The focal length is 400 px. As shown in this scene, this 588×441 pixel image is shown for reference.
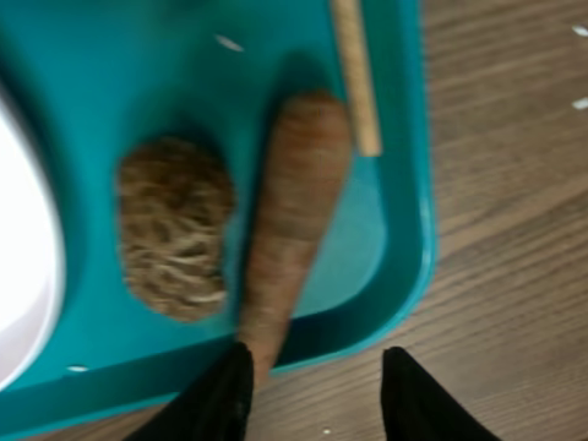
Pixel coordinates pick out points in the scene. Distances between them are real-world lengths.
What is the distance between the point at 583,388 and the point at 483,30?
0.210 metres

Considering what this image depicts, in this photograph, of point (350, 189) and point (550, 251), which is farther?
point (550, 251)

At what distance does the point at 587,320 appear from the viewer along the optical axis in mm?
189

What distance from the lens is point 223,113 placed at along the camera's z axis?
130 millimetres

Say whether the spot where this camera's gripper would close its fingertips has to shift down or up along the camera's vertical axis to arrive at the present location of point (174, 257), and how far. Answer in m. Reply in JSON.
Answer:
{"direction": "up", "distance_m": 0.023}

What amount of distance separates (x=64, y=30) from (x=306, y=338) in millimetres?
137

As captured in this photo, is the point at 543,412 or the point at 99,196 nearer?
the point at 99,196

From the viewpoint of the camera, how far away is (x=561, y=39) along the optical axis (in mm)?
127

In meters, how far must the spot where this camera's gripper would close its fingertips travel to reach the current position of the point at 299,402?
0.123

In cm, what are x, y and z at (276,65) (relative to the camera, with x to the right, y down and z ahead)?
(-0.5, -4.8, 12.4)

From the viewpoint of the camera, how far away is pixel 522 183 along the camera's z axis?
0.496 ft

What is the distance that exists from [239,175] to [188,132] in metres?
0.022

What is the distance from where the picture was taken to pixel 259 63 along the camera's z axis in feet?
0.406

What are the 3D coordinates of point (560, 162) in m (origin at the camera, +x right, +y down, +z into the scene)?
(0.104, -0.023, 0.148)

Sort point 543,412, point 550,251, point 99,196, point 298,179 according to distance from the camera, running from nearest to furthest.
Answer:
point 298,179 → point 99,196 → point 550,251 → point 543,412

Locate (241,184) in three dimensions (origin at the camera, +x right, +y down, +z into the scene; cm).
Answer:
(-1.8, -1.3, 14.2)

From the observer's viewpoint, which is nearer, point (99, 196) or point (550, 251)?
point (99, 196)

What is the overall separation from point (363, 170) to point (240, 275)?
0.063 metres

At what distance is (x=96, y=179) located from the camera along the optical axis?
13.7cm

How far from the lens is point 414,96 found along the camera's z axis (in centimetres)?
11.7

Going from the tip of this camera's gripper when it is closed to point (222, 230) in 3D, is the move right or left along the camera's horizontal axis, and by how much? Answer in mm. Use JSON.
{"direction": "left", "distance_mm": 27}

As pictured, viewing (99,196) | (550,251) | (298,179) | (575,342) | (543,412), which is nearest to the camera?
(298,179)

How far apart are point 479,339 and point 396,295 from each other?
67mm

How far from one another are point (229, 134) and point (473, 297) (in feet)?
0.423

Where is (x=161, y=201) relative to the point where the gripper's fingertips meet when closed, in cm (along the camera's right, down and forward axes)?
(-4.3, -3.9, 2.2)

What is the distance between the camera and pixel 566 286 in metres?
0.178

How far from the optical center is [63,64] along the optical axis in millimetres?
120
